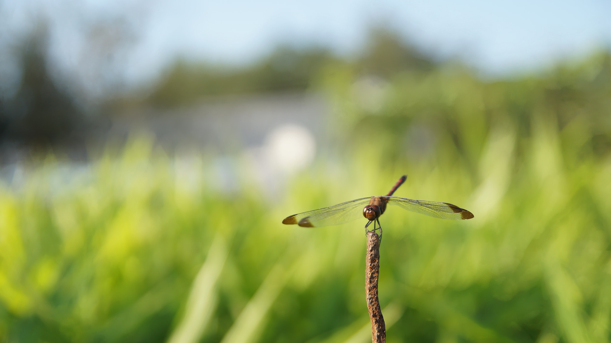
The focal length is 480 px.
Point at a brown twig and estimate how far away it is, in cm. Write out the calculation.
Pixel: (373, 287)
Opposite edges: (371, 232), (378, 342)
Size in pixels = √((378 - 371)² + (342 - 232)²) = 110 px
True size ≈ 2.9 cm
Depth = focal length · true size / size in pixels = 480 · 2.9 / 110 = 12.7 cm
